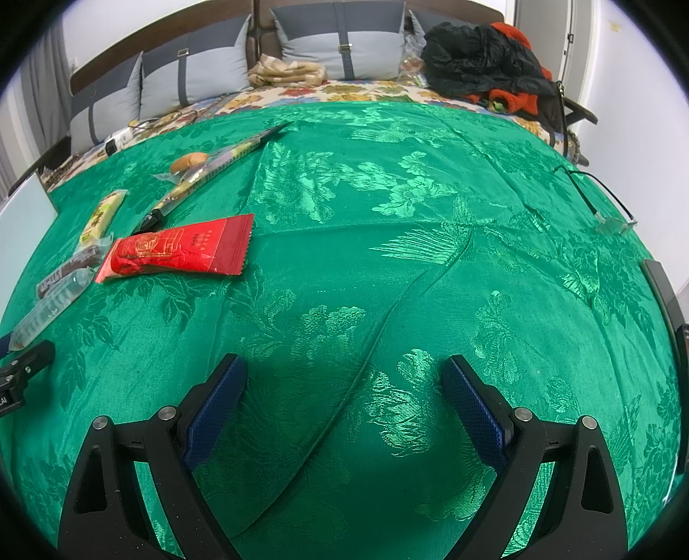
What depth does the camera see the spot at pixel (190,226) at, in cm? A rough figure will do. 14 cm
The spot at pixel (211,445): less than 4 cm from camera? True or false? false
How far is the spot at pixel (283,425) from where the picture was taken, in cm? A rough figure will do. 10 cm
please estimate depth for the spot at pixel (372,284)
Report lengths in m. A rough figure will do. 0.14 m
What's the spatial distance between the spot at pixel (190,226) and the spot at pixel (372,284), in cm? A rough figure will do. 11 cm
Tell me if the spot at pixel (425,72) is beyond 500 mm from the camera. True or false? true
